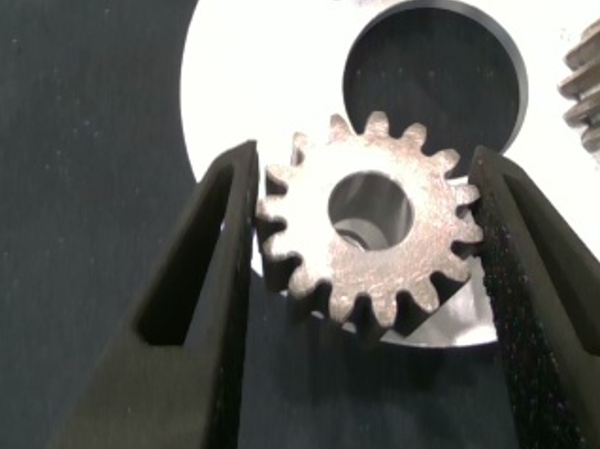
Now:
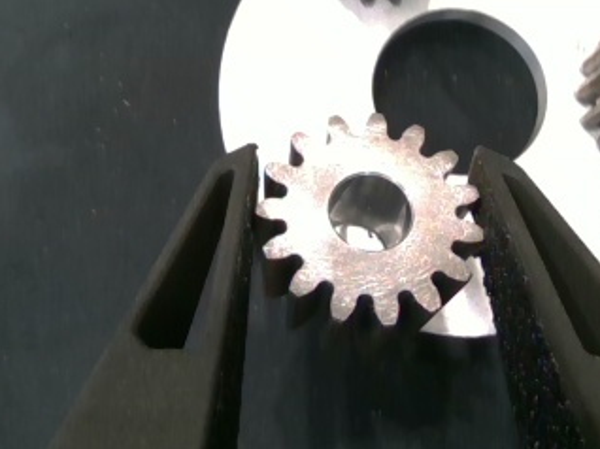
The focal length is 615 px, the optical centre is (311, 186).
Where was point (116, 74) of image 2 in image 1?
[72, 91]
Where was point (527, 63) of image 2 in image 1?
[508, 53]
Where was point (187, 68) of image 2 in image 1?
[147, 80]
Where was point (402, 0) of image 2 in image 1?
out of view
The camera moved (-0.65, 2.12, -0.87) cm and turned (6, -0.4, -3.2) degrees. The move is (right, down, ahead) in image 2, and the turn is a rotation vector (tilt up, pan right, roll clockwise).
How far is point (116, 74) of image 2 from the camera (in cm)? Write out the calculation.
Same point in image 1: (72, 91)
Lens distortion: small
Without the rotation = (72, 91) rotated by (-6, 0.4, 3.2) degrees = (83, 143)
Disparity in y = 143 − 74 = 69 px
Pixels from centre = 143 − 186 = -43 px
Depth = (focal length × move down − pixels from centre × move ahead) ÷ disparity = (615 × 2.12 − (-43) × (-0.87)) ÷ 69 = (1303.8 − 37.41) ÷ 69 = 1266.39 ÷ 69 = 18.4 cm
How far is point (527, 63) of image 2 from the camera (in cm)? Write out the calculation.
Same point in image 1: (508, 53)
Lens distortion: small
Without the rotation = (508, 53) rotated by (-6, 0.4, 3.2) degrees = (515, 130)
Disparity in y = 130 − 63 = 67 px
Pixels from centre = 130 − 186 = -56 px
Depth = (focal length × move down − pixels from centre × move ahead) ÷ disparity = (615 × 2.12 − (-56) × (-0.87)) ÷ 67 = (1303.8 − 48.72) ÷ 67 = 1255.08 ÷ 67 = 18.7 cm
